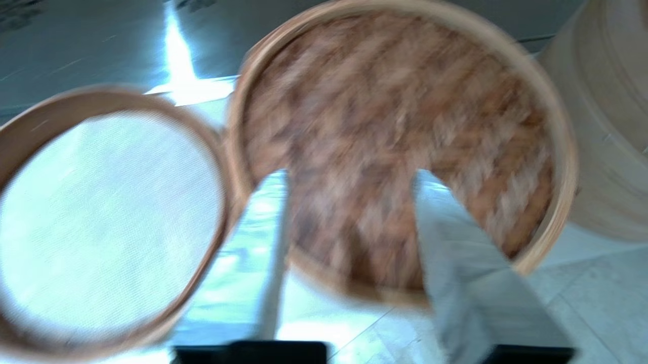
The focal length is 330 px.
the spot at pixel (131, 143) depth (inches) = 14.8
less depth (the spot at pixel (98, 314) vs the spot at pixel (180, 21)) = spot at pixel (98, 314)
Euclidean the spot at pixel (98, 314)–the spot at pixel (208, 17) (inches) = 16.7
